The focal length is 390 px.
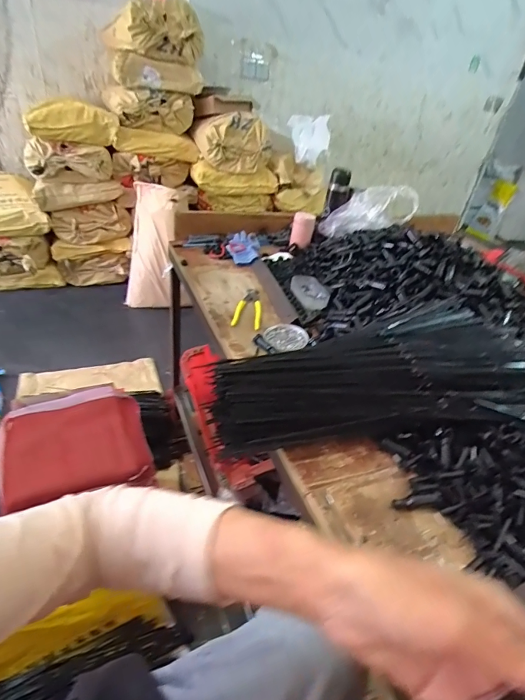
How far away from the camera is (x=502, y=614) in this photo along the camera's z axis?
209 millimetres

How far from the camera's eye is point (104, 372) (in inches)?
66.95

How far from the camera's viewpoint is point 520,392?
24.95 inches

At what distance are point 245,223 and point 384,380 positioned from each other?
0.78 m

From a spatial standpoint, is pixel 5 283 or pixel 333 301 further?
pixel 5 283

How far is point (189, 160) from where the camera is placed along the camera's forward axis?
2.17 m

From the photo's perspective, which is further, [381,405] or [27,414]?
[27,414]

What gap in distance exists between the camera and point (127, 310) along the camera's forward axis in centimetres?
215.7

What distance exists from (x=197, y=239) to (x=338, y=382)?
746 millimetres

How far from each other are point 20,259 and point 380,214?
5.967 feet

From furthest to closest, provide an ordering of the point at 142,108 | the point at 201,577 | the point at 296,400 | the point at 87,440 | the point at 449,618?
the point at 142,108, the point at 87,440, the point at 296,400, the point at 201,577, the point at 449,618

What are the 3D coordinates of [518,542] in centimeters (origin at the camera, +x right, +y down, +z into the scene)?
(31.9, 24.0, 49.3)

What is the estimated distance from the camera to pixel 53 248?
2064 millimetres

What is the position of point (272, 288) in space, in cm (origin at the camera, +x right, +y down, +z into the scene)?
(2.6, -15.8, 101.3)

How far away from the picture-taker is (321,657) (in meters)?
0.43

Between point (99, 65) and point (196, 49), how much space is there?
500 millimetres

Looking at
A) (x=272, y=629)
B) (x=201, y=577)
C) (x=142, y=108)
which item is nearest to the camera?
(x=201, y=577)

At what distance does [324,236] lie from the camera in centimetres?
119.6

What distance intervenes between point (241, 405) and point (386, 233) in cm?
71.6

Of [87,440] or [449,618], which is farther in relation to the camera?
[87,440]

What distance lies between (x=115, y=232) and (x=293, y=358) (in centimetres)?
189.7

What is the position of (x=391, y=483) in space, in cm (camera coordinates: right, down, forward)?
(18.5, 19.2, 56.7)

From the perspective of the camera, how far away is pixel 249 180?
2070 mm
